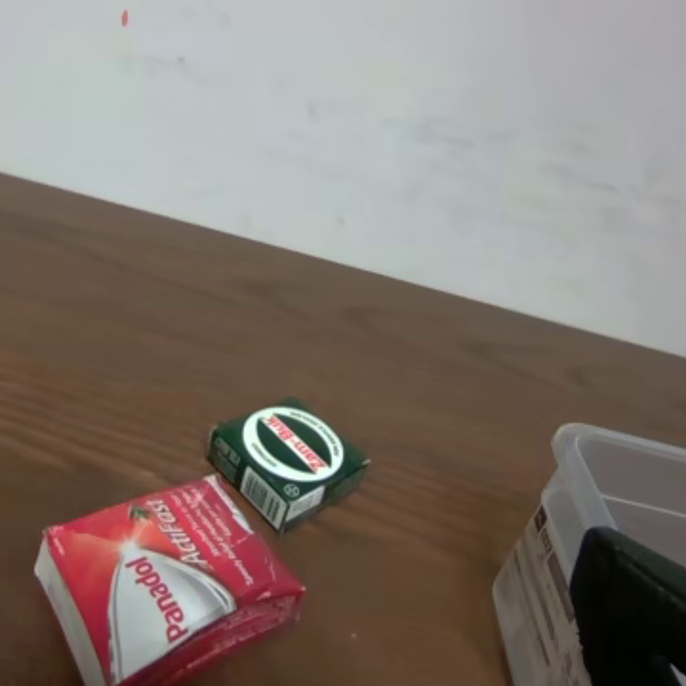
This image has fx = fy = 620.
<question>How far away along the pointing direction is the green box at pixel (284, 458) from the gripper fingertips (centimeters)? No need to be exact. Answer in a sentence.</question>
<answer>The axial distance from the jaws to the green box at pixel (284, 458) is 19 centimetres.</answer>
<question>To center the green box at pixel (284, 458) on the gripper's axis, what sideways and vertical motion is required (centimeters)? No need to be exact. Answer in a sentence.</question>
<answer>To line the gripper up with the green box at pixel (284, 458) in its own frame, it should move 1 centimetre right and 12 centimetres down.</answer>
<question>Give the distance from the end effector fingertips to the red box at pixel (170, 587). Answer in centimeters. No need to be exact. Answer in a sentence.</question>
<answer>The gap from the gripper tips to the red box at pixel (170, 587) is around 15 centimetres.</answer>
